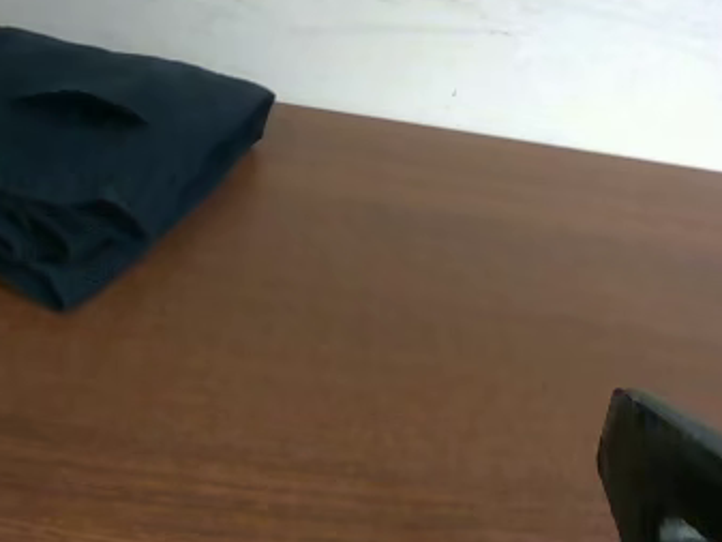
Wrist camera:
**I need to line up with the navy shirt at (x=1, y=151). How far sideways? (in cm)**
16.0 left

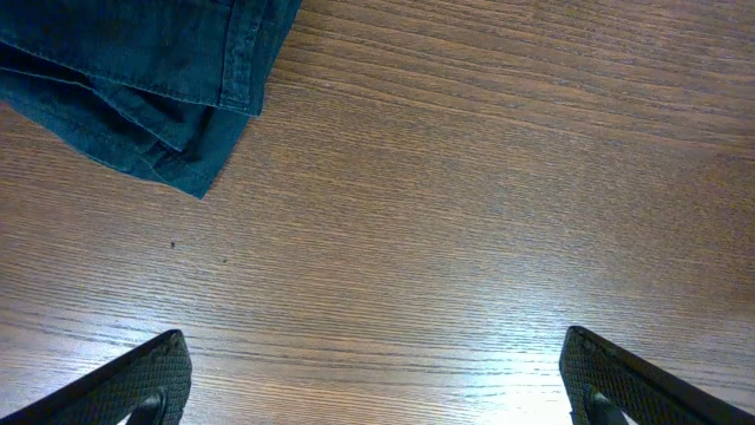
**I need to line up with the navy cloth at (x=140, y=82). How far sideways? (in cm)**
10.0 left

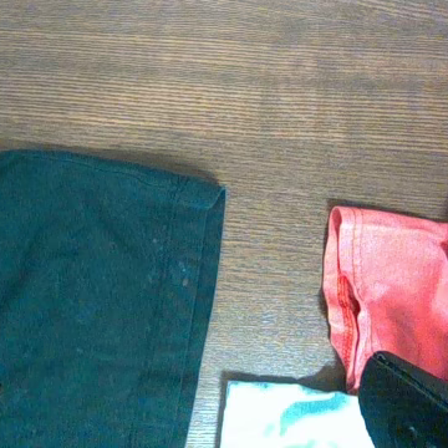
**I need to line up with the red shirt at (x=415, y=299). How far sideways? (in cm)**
15.5 right

